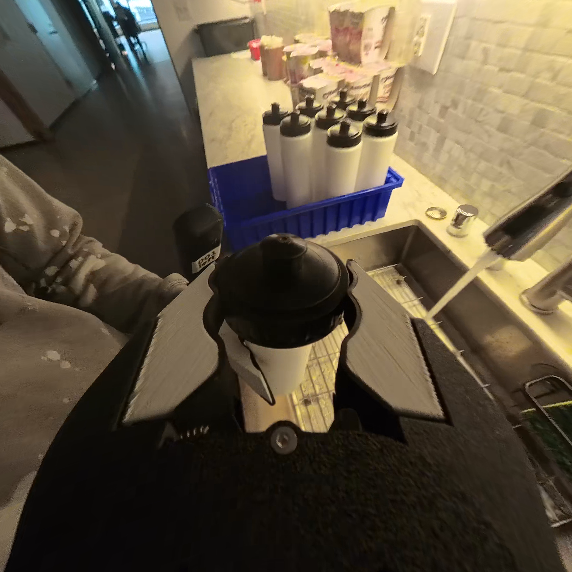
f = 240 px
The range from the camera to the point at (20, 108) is 3.315 meters.
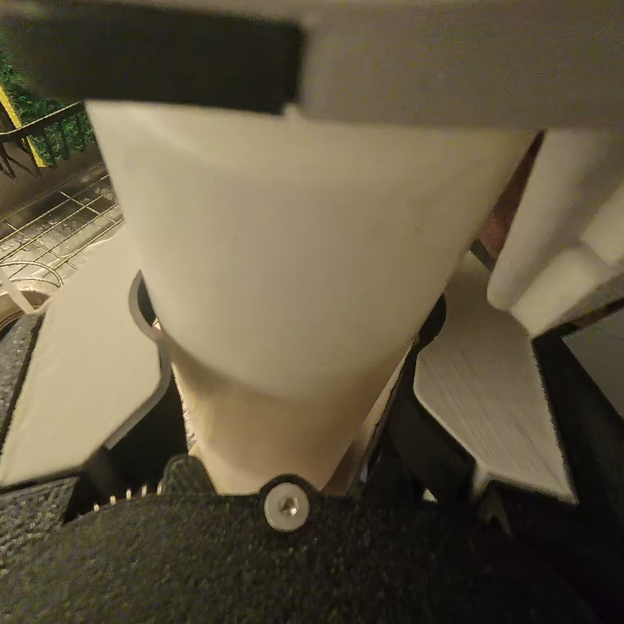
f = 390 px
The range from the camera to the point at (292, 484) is 0.063 meters.
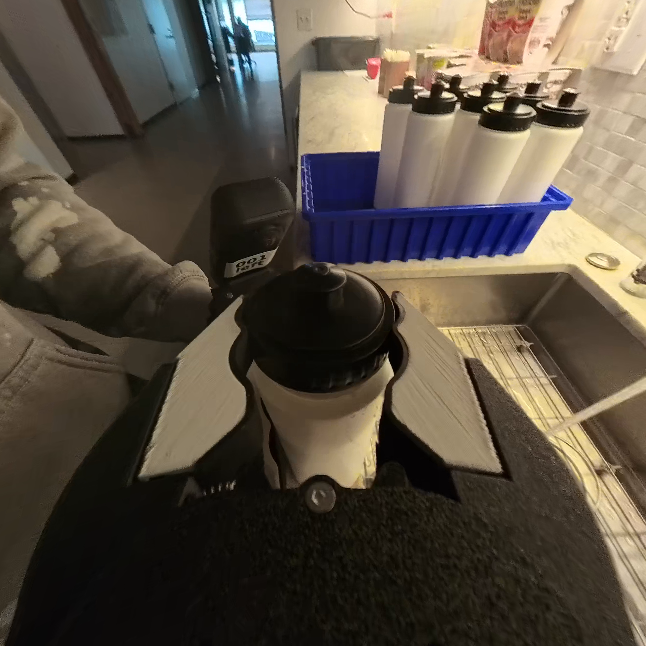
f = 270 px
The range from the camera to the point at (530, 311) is 0.567 meters.
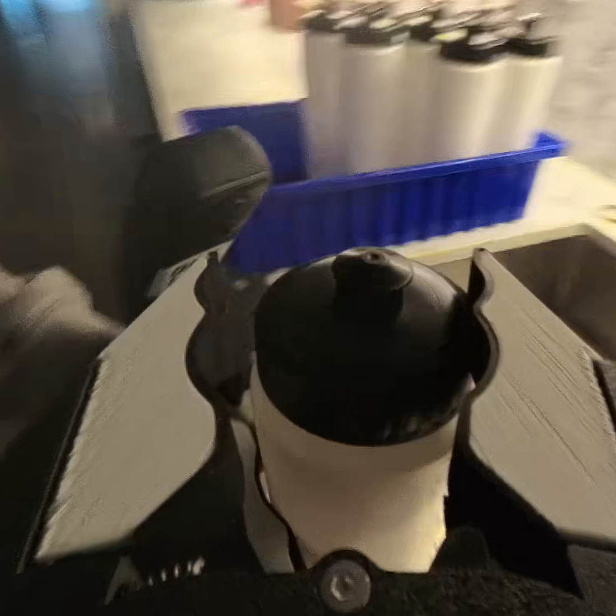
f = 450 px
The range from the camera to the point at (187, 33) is 1.598 meters.
